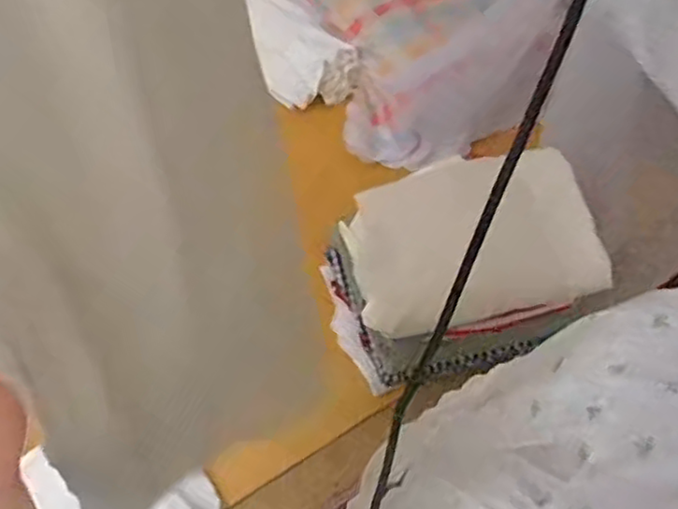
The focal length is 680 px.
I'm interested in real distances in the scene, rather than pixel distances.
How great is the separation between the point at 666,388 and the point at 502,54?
0.762 meters

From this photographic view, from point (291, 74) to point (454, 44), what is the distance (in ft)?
0.863

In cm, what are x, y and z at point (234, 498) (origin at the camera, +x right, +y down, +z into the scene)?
(-12.9, 30.0, 84.0)

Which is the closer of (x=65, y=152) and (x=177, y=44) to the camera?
(x=65, y=152)

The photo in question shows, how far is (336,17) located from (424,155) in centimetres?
28.7

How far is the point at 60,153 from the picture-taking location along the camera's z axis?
11.43 inches

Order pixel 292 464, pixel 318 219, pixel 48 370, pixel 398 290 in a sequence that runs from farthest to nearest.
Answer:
pixel 318 219
pixel 292 464
pixel 398 290
pixel 48 370

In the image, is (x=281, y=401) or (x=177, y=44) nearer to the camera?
(x=177, y=44)

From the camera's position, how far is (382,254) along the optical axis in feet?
2.518

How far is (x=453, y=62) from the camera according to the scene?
923 millimetres

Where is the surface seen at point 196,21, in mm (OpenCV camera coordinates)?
(-71, -117, 342)

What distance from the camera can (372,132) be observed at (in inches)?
40.79

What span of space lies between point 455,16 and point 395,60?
0.347 ft

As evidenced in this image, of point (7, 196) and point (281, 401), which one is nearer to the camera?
point (7, 196)

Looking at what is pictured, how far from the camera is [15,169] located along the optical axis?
27.5 cm

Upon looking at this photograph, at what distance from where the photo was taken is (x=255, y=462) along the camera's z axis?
860mm

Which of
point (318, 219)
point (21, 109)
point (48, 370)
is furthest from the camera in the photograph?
point (318, 219)

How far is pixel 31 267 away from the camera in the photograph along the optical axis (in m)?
0.287

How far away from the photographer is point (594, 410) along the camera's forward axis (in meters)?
0.262

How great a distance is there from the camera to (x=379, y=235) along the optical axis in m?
0.771

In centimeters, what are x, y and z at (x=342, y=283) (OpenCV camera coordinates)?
(0.5, 3.8, 91.4)

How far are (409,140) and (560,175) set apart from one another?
11.96 inches
